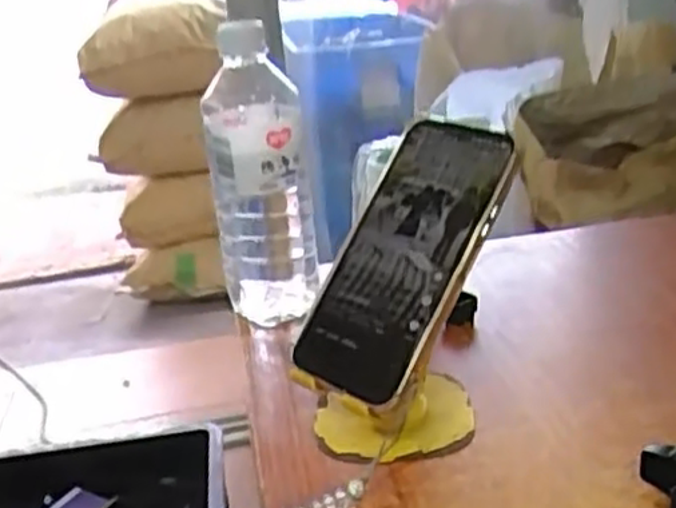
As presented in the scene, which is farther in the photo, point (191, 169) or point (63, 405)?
point (191, 169)

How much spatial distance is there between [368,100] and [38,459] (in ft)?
4.123

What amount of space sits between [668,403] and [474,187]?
17.3 cm

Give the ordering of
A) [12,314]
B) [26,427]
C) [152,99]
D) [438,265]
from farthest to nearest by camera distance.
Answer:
[12,314] > [152,99] > [26,427] > [438,265]

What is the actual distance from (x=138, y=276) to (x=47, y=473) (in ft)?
4.331

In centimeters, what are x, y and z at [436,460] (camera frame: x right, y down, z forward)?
(5.3, 11.2, 45.9)

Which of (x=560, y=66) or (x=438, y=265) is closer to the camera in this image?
(x=438, y=265)

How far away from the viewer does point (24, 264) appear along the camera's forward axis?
8.717ft

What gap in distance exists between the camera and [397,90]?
1997 mm

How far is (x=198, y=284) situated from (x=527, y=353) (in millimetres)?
1705

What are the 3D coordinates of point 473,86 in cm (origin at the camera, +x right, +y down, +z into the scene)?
(18.4, -22.7, 113.7)

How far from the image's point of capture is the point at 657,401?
1.623 feet

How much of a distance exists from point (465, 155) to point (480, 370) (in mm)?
154

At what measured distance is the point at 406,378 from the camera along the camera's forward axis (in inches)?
17.05

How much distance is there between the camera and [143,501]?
1000 mm

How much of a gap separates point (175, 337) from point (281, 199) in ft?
5.117

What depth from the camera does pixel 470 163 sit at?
47.8 cm

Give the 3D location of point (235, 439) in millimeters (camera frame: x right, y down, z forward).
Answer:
(-179, 325, 1497)

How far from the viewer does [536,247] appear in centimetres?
73.9

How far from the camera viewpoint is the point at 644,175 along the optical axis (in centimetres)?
108.5

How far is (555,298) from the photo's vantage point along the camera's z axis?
0.646 meters

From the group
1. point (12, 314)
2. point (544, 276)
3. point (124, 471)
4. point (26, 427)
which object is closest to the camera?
point (544, 276)

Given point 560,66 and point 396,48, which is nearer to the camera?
point 560,66
